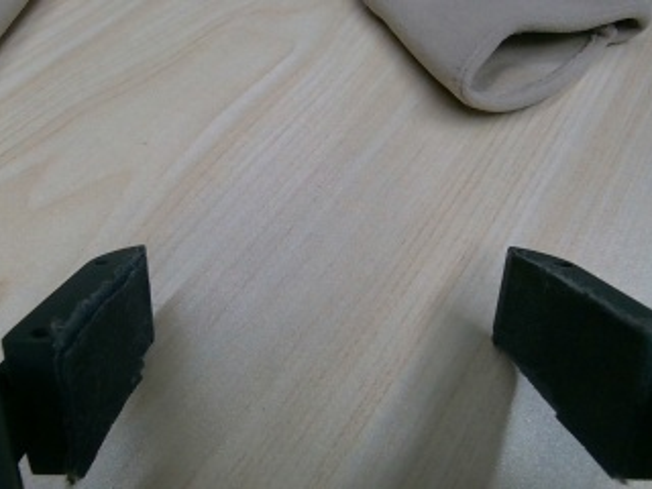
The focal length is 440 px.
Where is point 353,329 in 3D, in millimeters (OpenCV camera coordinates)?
(6, 20, 107)

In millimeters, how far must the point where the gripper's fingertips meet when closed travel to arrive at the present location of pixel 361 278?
10

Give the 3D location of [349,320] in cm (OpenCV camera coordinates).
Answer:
(0.5, 1.8, 10.8)

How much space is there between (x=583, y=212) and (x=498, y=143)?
31mm

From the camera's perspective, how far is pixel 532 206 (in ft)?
0.42

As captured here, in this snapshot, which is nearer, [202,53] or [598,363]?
[598,363]

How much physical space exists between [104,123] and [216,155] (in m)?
0.04

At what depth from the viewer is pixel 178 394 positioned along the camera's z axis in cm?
9.6

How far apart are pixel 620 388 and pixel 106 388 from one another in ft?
0.26

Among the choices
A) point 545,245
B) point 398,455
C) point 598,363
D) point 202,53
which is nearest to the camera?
point 598,363

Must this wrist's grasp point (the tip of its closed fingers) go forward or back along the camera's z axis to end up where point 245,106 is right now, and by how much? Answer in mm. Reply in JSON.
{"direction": "forward", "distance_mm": 23}

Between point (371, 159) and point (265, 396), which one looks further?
point (371, 159)

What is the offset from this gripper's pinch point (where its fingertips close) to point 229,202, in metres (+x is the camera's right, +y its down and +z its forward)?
(-0.026, -0.019, 0.006)

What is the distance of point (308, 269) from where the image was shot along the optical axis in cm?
11.3

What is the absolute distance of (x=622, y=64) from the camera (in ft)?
0.52

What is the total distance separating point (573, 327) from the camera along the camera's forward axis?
7.6 cm

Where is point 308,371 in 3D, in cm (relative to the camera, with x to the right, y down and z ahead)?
(-0.4, 2.9, 10.1)

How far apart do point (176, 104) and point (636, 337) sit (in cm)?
12.7

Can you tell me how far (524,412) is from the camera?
0.10m

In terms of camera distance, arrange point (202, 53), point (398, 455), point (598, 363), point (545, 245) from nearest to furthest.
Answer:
point (598, 363) < point (398, 455) < point (545, 245) < point (202, 53)

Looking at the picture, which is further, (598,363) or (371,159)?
(371,159)

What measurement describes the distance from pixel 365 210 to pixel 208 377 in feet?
0.20

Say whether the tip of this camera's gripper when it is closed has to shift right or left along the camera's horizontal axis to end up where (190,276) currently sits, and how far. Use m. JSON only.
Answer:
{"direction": "left", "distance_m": 0.033}

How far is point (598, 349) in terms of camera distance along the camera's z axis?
7.2 cm

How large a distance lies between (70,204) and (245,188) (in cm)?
4.8

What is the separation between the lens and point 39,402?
0.189ft

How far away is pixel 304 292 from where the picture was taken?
0.362ft
